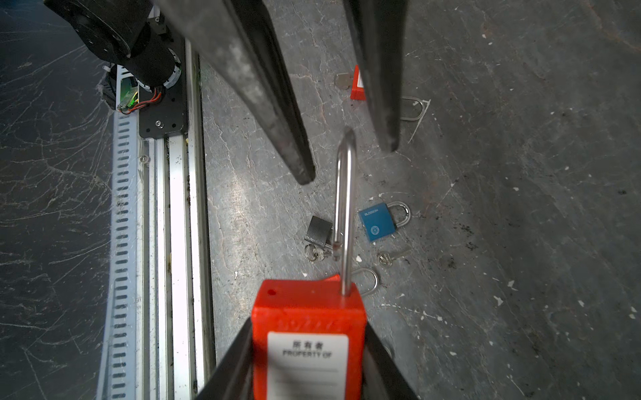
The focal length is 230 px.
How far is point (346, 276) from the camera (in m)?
0.08
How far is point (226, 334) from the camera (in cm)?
28.5
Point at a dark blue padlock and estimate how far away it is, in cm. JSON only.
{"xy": [377, 220], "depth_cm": 28.2}
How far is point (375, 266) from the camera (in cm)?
28.6
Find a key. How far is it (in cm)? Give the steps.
Pixel: (386, 257)
Edge pixels: (379, 259), (406, 255)
Size in pixels = sqrt((406 - 379)^2 + (259 - 255)^2) = 27 px
Physical size ≈ 3.5 cm
Depth = focal length * physical size / size in pixels = 230 * 3.5 / 27 = 29.8 cm
